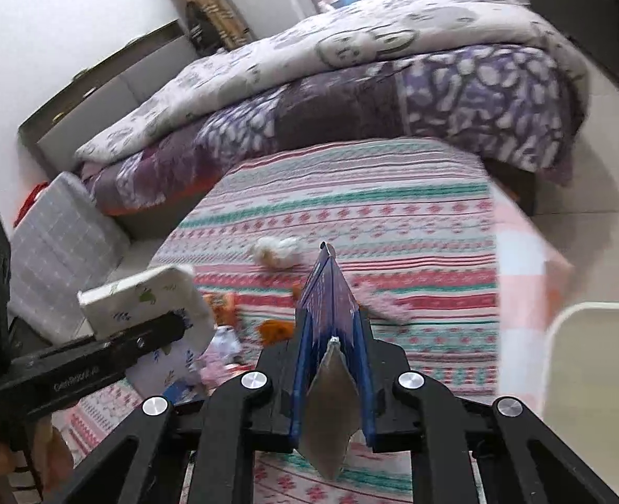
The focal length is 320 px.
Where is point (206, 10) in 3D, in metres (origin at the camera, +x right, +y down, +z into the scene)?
(-0.874, -1.906, 1.945)

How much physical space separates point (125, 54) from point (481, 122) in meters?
2.282

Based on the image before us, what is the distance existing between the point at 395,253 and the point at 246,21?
2910mm

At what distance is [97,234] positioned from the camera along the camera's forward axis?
1268 millimetres

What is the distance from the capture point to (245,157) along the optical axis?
0.683 m

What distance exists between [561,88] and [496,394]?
19.45 inches

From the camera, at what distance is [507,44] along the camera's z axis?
0.383 meters

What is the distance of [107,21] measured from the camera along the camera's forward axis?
1488 millimetres

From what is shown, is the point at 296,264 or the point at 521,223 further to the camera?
the point at 296,264

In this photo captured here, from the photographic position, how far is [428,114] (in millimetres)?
463

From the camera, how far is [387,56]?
1.666ft

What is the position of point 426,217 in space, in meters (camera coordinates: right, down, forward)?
(0.132, -0.039, 0.345)

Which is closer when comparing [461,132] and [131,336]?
[131,336]

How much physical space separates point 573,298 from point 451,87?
422 millimetres

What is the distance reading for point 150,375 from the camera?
0.555ft

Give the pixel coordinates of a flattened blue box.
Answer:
(330, 312)

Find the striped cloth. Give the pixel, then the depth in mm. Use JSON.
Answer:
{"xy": [387, 192], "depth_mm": 389}

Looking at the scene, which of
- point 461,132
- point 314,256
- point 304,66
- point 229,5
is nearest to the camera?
point 314,256

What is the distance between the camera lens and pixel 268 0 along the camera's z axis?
2095mm
